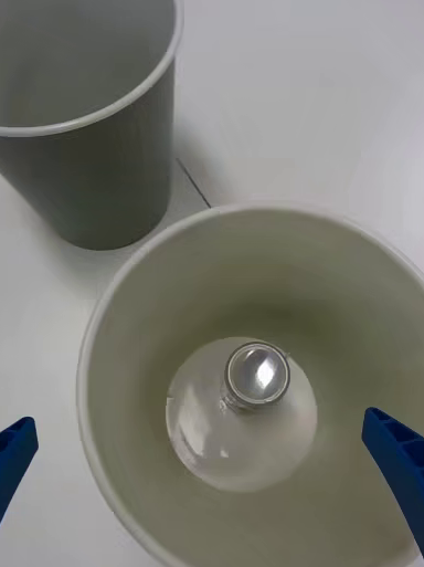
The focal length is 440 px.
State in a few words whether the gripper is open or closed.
The gripper is open.

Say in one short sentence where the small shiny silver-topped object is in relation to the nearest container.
It is inside the round container, resting on the bottom.

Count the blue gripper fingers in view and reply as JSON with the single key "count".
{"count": 2}

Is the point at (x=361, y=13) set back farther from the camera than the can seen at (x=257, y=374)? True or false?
True

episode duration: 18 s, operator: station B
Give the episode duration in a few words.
18 s

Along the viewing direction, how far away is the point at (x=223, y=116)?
The camera is 57.8 centimetres from the point at (x=223, y=116).

